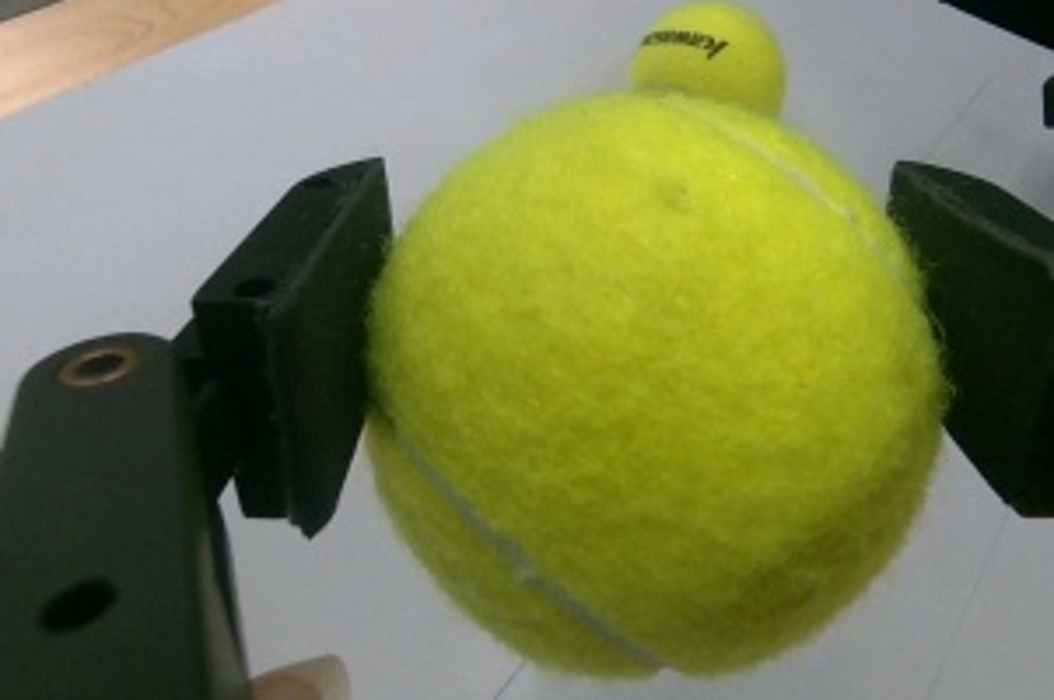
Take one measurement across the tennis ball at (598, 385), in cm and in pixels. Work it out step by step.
Physical size ≈ 6.8 cm
Edges: (372, 385), (943, 385)
Apparent size = 943 − 372 = 571 px
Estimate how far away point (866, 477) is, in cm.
8.0
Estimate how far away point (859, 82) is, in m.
0.40
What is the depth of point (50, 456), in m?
0.06
